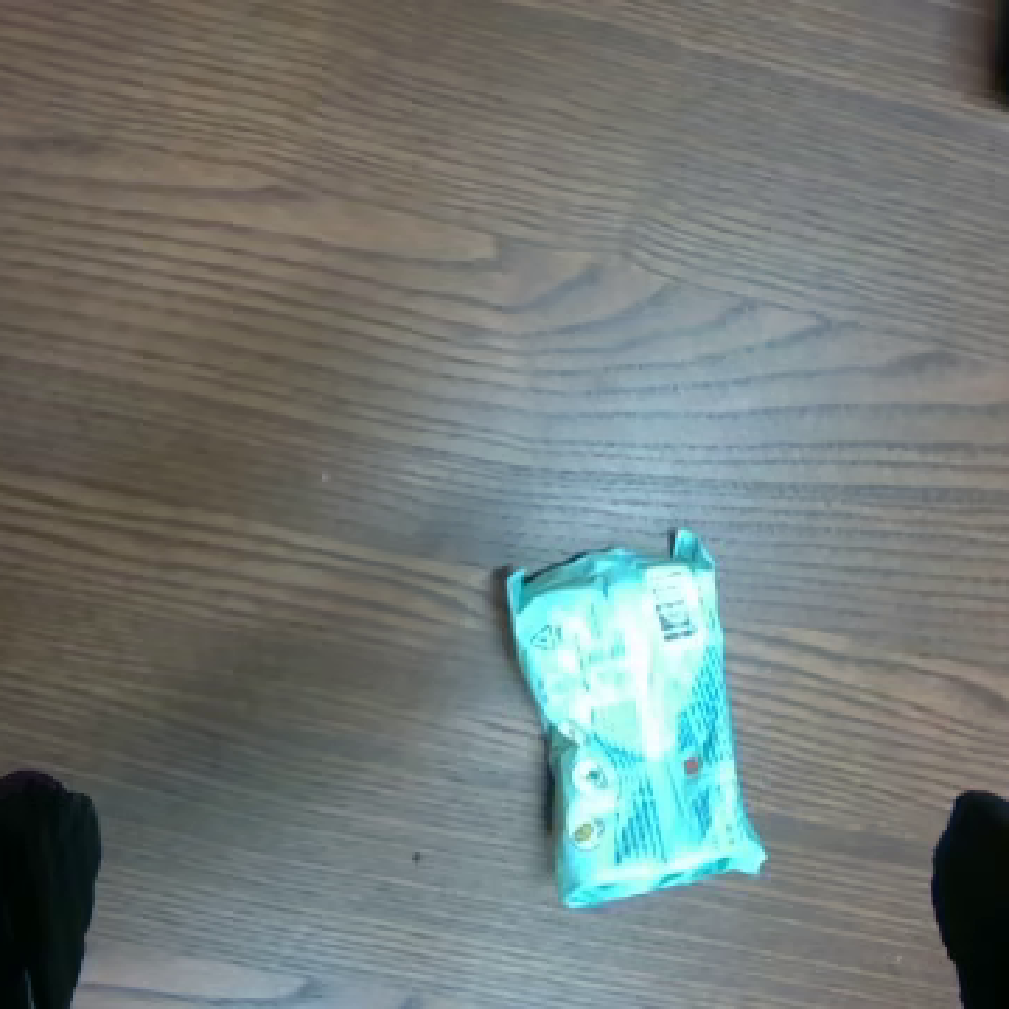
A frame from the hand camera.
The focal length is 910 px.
What's the pale green packet's width? Measure in cm.
6.5
Okay, and how long is the pale green packet? Measure in cm.
11.8
Can you tell how far the pale green packet is from the camera? Measure in cm.
32.1
